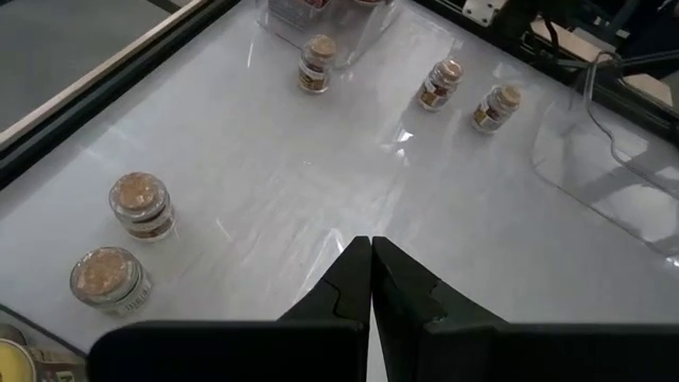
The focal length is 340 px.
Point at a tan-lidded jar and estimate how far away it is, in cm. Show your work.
Location: (319, 51)
Endpoints: (309, 92), (323, 35)
Apparent size = √((323 − 309)² + (92 − 35)²) = 59 px
Actual size ≈ 6.6 cm
Depth = focal length × actual size / apparent size = 340 × 6.6 / 59 = 38.0 cm
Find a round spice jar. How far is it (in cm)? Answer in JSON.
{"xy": [109, 276], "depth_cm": 22.4}
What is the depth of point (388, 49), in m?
0.505
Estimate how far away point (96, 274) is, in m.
0.222
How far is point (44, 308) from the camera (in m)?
0.255
